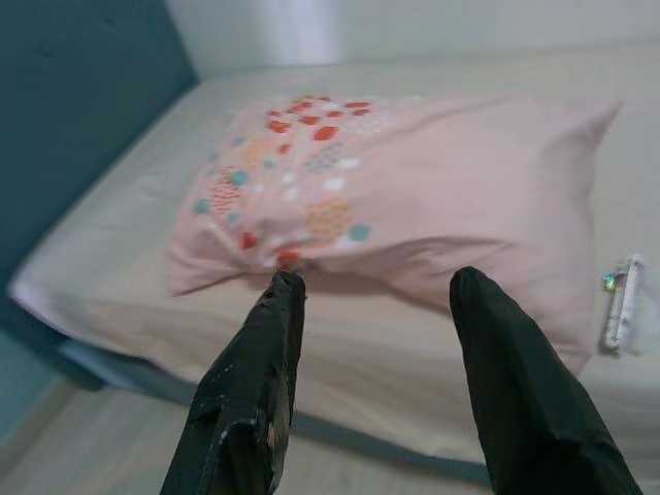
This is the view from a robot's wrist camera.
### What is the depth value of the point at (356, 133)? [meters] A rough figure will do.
0.58 meters

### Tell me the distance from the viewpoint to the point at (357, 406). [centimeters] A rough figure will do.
64 centimeters

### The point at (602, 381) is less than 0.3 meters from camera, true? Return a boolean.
false

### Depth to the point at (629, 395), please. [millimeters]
449 millimeters

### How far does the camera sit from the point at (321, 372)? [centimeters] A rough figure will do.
62 centimeters

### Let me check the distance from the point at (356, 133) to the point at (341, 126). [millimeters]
32 millimeters

